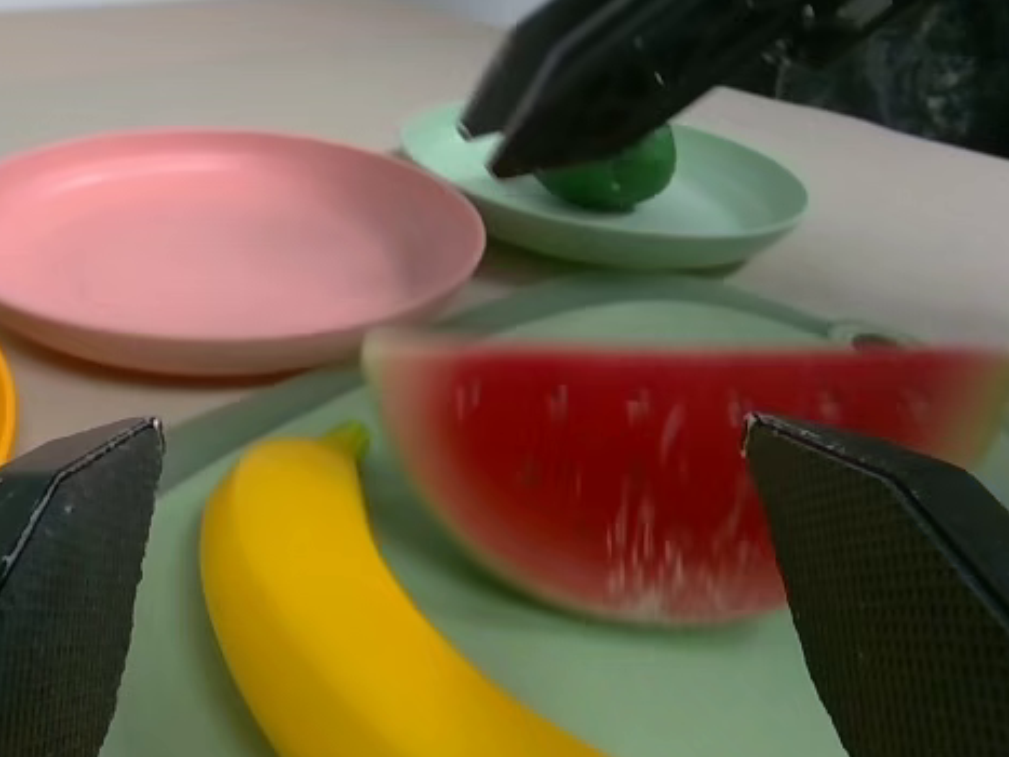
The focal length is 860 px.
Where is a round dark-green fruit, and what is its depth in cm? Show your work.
Position in the image: (616, 184)
Opposite edges: (563, 200), (674, 157)
Span in the image = sqrt((674 - 563)**2 + (200 - 157)**2) = 119 px
Actual span ~ 5.3 cm
Depth = focal length * actual span / span in the image = 860 * 5.3 / 119 = 38.3 cm
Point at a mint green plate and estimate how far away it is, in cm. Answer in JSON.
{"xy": [727, 204], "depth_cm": 42.4}
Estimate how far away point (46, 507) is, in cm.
7.0
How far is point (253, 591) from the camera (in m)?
0.158
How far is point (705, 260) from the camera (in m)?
0.351
